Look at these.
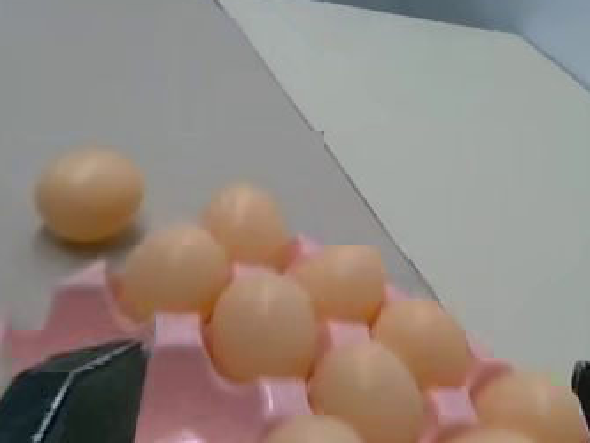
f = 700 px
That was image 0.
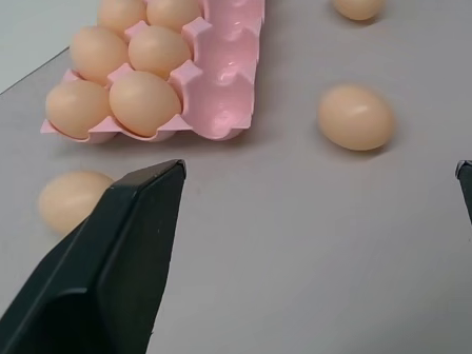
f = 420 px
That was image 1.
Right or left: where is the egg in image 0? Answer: Left
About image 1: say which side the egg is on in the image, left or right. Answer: Right
